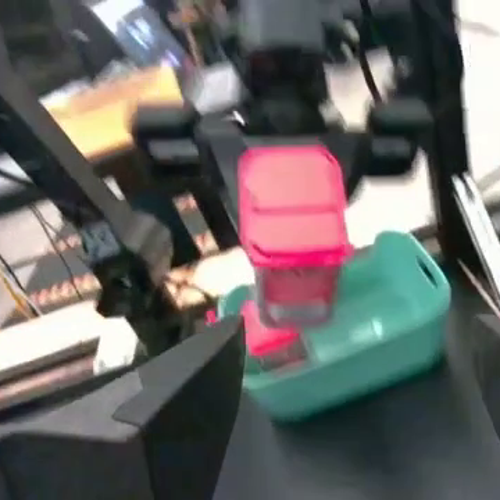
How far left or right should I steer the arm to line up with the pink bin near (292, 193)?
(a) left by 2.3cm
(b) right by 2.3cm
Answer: (a)
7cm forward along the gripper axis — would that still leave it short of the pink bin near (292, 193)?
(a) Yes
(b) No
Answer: (a)
